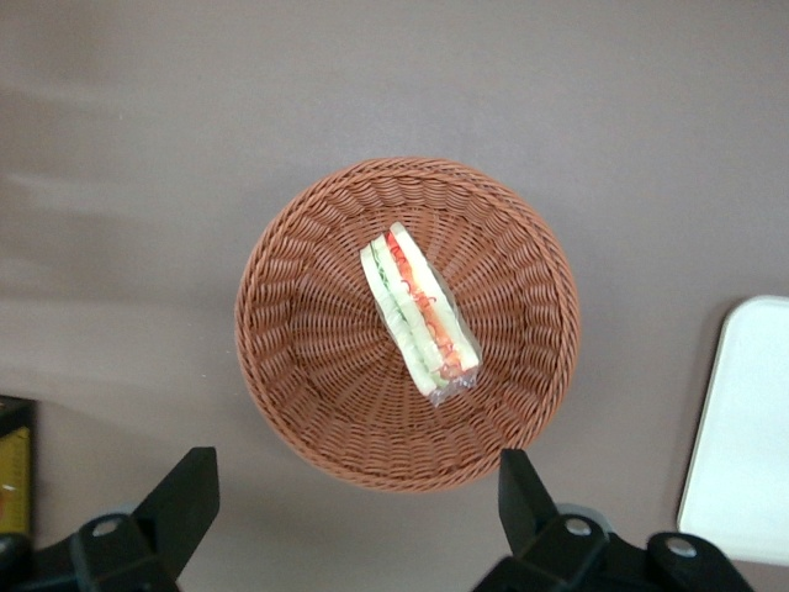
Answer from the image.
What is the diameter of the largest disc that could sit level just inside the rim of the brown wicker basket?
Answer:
~10.7 inches
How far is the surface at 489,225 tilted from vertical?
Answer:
~26°
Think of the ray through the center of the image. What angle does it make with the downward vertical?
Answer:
~9°
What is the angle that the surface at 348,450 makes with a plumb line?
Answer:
~33°
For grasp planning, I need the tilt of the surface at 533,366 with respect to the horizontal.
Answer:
~65°
